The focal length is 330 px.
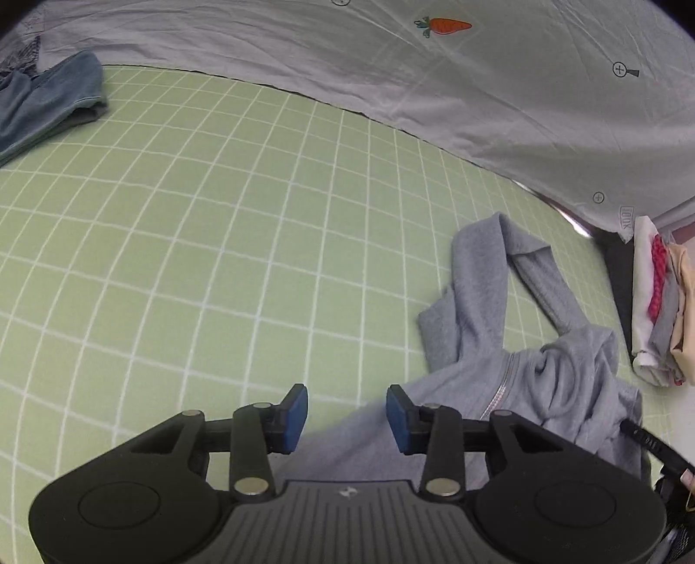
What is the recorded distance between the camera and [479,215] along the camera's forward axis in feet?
1.258

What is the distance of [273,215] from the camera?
0.259m

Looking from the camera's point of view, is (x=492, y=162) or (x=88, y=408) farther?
(x=492, y=162)

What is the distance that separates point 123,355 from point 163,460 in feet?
0.484

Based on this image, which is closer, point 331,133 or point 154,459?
point 154,459

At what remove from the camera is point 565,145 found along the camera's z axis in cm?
39.2

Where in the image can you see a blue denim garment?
(47, 100)

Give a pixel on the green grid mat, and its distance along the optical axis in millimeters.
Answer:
[173, 260], 210 millimeters

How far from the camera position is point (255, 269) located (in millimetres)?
233

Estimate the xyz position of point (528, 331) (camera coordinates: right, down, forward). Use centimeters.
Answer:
(20.6, 1.6, 32.5)

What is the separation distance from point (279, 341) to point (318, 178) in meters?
0.174

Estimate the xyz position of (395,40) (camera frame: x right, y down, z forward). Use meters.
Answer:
(0.066, -0.369, 0.313)

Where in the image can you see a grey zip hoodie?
(564,382)

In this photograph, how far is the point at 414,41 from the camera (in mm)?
311

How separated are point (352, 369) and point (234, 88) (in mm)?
375

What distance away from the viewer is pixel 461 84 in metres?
0.361

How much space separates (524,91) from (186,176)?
18.41 inches

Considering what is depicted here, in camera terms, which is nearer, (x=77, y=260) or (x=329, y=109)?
(x=77, y=260)

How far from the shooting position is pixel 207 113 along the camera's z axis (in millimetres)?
287

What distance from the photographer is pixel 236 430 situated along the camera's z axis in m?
0.084
